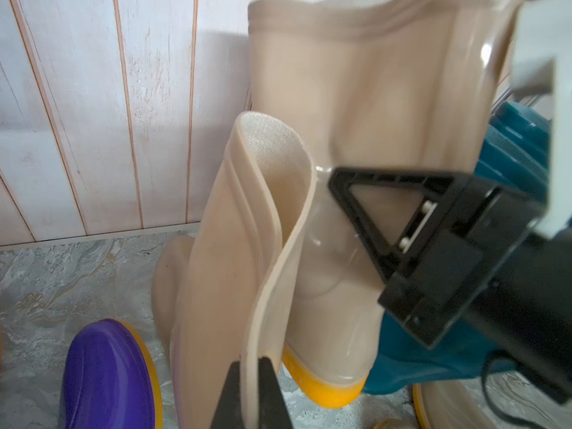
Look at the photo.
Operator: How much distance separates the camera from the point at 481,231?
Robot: Around 11.4 centimeters.
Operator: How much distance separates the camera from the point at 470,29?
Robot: Around 13.2 centimeters.
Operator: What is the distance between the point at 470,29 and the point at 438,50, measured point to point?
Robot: Around 1.3 centimeters.
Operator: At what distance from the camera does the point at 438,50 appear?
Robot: Around 14.1 centimeters.
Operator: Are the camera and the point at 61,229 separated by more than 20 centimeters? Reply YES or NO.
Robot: YES.
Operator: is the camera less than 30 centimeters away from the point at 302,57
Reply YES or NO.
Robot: YES.
